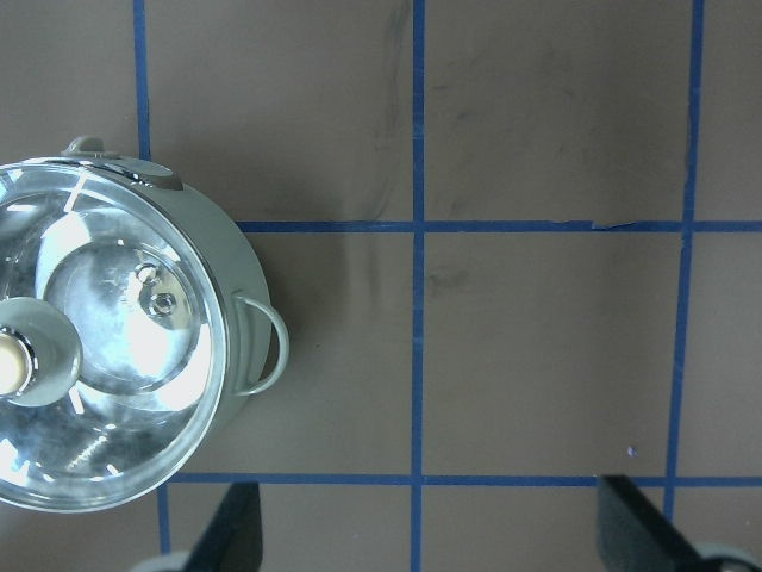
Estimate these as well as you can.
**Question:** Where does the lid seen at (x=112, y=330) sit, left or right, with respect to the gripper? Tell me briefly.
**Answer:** Looks like left.

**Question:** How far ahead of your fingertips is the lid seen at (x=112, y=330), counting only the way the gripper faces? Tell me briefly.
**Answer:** Approx. 30.0 cm.

